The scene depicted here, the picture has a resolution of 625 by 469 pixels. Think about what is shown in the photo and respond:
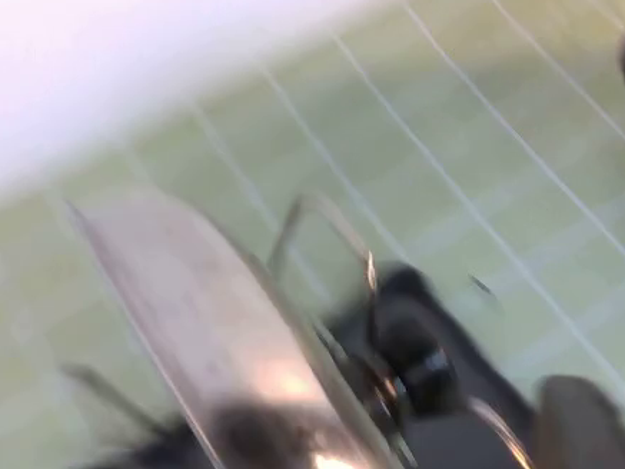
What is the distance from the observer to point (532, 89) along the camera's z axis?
527 mm

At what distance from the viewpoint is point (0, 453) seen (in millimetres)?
461

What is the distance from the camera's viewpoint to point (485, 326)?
46.0cm

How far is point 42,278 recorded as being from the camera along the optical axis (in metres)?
0.506

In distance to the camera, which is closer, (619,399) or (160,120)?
(619,399)

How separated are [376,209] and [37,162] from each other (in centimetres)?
21.1

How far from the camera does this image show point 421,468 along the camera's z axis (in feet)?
1.418

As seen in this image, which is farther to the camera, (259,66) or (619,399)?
(259,66)

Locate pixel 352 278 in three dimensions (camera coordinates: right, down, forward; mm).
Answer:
(22, 24, 482)

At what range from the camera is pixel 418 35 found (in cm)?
55.4

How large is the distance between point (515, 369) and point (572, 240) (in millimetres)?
83

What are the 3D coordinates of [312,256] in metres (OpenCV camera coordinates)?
(0.000, 0.013, 0.492)

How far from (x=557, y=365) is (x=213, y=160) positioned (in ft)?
0.764

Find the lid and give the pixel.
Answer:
[239,351]

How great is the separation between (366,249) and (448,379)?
0.088 m

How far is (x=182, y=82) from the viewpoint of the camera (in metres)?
0.534

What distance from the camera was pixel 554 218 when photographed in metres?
0.485

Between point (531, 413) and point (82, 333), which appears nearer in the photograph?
point (531, 413)
